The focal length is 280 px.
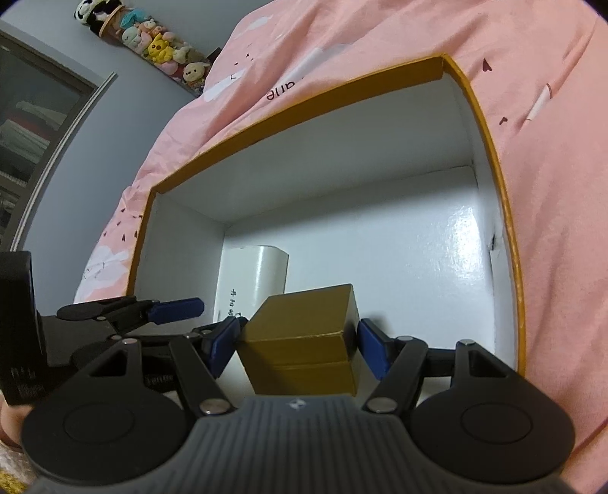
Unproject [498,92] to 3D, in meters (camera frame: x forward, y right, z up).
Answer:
(0.189, 0.186, 0.153)

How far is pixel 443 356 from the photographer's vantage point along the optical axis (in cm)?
8.3

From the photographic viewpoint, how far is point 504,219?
0.282 feet

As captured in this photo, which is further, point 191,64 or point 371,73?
point 191,64

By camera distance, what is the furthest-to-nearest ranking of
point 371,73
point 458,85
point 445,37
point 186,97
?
1. point 186,97
2. point 445,37
3. point 371,73
4. point 458,85

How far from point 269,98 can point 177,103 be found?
1.713m

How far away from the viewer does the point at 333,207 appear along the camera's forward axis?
27.2 centimetres

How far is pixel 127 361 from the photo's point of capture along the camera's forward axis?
0.066 metres

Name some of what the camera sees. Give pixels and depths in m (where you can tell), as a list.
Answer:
- clear tube [152,41]
- pink cotton sheet [532,159]: 0.139 m

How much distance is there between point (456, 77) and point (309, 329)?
147mm

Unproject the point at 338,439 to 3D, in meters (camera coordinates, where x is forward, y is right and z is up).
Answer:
(0.044, 0.007, -0.034)

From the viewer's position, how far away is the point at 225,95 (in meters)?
0.437

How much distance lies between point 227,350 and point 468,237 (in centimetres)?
18.2

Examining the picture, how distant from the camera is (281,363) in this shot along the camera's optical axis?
0.402 feet

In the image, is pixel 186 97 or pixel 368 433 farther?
pixel 186 97

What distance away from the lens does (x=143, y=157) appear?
1427mm

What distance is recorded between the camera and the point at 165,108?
61.97 inches

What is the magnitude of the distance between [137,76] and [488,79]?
2017mm
